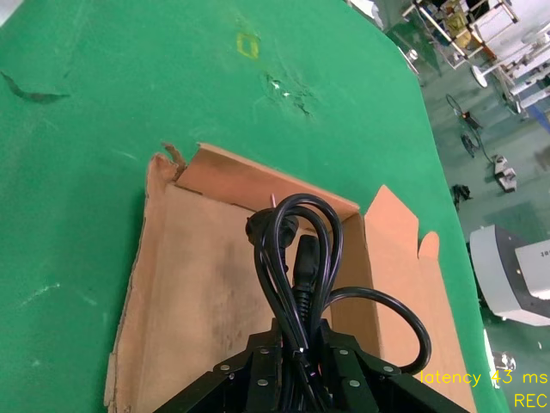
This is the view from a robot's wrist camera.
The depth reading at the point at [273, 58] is 45.3 cm.
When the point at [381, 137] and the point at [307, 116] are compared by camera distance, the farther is the point at [381, 137].
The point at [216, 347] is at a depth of 25.3 cm.
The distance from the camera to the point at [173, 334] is 23.8 cm.
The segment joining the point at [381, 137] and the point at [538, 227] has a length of 406.4 cm.
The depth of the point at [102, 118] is 27.2 cm.
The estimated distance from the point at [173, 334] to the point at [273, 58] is 36.9 cm.
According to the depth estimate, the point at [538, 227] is 360.5 cm from the camera.
